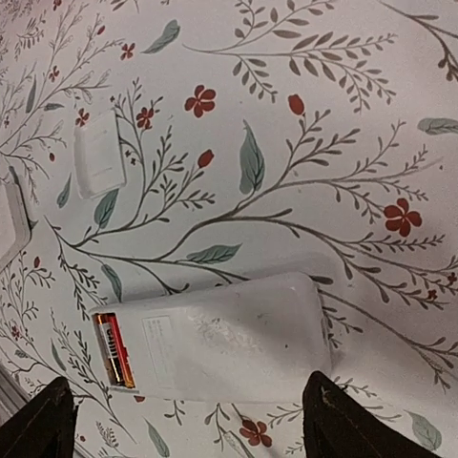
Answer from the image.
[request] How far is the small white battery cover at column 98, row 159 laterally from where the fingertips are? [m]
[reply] 0.052 m left.
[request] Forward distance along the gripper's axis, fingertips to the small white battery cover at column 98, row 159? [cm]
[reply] 12.8 cm.
